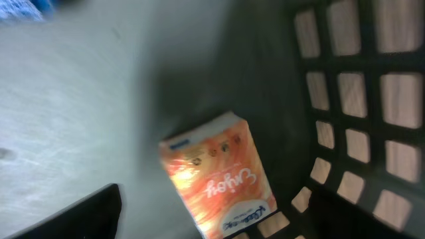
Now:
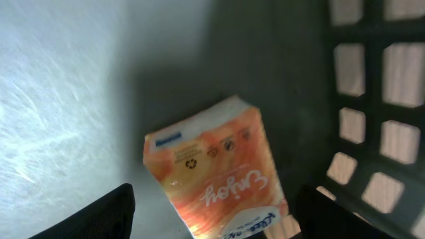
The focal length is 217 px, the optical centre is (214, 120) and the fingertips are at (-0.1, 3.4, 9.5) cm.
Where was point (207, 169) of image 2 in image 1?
[208, 166]
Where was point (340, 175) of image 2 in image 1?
[319, 176]
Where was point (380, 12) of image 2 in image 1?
[329, 50]
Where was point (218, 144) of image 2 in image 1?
[217, 147]
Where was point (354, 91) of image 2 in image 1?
[323, 107]
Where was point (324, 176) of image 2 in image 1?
[308, 178]
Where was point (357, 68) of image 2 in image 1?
[322, 89]
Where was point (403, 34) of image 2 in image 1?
[346, 65]
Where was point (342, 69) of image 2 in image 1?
[313, 90]
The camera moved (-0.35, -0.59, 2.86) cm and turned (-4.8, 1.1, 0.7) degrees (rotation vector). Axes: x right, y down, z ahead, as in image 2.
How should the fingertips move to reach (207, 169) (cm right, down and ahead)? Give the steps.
Same point in image 1: (208, 166)
Lens distortion: small
With the camera's turn undone = (208, 166) rotated by (4.8, -1.1, -0.7) degrees = (204, 147)
Parallax in y = 147 − 169 = -22 px
Pixels from centre = 147 − 120 = 27 px
Depth = (focal length × move down − pixels from centre × move ahead) / parallax = (217 × (-0.59) − 27 × 2.86) / (-22) = (-128.03 − 77.22) / (-22) = -205.25 / (-22) = 9.3 cm
Right of the camera = (x − centre x) × depth / focal length = (207 − 214) × 9.3 / 217 = -0.3 cm
Down from the camera = (y − centre y) × depth / focal length = (169 − 120) × 9.3 / 217 = 2.1 cm
Offset = (right, down, depth) − fingertips = (-0.3, 2.1, 9.3) − (-0.1, 3.4, 9.5) = (-0.2, -1.3, -0.2) cm
Between the fingers? maybe
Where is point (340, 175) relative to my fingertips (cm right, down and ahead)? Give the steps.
Same point in image 1: (319, 176)
Lens distortion: small
With the camera's turn undone = (319, 176) rotated by (4.8, -1.1, -0.7) degrees = (313, 155)
Parallax in x = 313 − 340 = -27 px
Pixels from centre = 313 − 214 = 99 px
Depth = (focal length × move right − pixels from centre × move ahead) / parallax = (217 × (-0.35) − 99 × 2.86) / (-27) = (-75.95 − 283.14) / (-27) = -359.09 / (-27) = 13.3 cm
Right of the camera ≈ 7.8 cm
Down from the camera ≈ 3.5 cm
Offset = (right, down, depth) − fingertips = (7.8, 3.5, 13.3) − (-0.1, 3.4, 9.5) = (7.9, 0.1, 3.8) cm
Between the fingers? no
